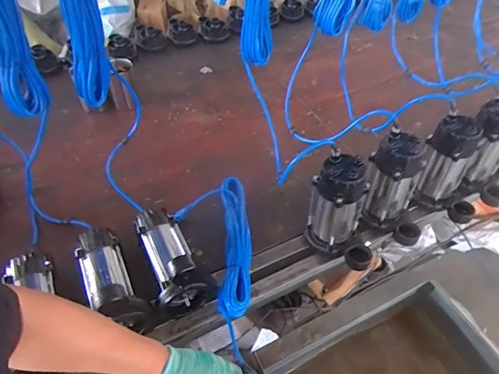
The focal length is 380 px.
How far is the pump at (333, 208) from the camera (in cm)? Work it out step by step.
Endpoints: (344, 153), (330, 256)
Actual span ≈ 22.3 cm
Apparent span = sqrt((344 - 330)^2 + (256 - 153)^2) = 104 px
Distance from the camera = focal length * actual span / apparent span = 380 * 22.3 / 104 = 81.5 cm
